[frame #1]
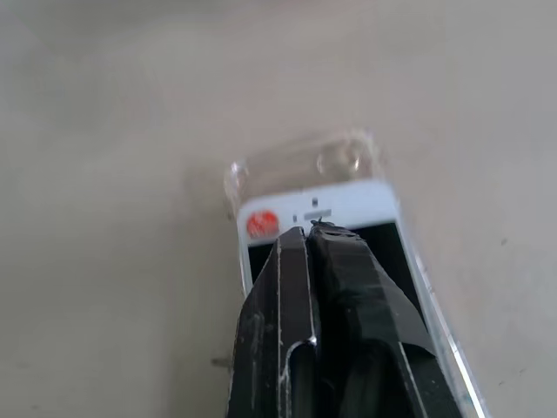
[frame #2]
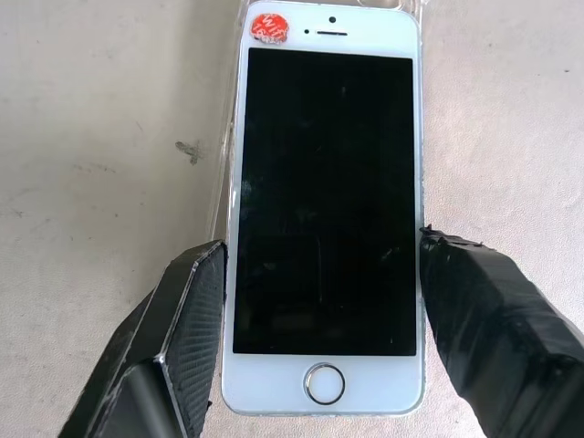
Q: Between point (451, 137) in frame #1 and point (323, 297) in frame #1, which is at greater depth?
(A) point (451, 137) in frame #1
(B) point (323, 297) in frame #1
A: A
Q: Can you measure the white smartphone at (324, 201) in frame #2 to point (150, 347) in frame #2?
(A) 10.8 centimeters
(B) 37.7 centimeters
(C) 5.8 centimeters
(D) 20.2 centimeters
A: C
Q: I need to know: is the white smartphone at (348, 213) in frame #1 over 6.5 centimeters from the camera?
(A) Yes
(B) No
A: A
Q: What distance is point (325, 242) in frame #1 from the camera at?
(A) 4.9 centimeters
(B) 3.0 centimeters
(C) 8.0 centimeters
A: C
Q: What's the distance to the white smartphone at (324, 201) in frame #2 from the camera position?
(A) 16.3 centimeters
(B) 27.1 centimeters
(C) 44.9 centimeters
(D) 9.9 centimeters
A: D
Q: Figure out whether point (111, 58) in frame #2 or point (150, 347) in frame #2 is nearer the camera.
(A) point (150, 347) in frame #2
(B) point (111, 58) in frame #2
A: A
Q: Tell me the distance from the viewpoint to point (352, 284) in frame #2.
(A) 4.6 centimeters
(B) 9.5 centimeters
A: B
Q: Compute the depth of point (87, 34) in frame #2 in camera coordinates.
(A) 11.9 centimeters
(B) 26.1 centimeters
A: A
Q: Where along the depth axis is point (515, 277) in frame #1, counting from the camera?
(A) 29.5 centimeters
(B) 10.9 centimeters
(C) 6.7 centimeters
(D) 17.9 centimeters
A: B
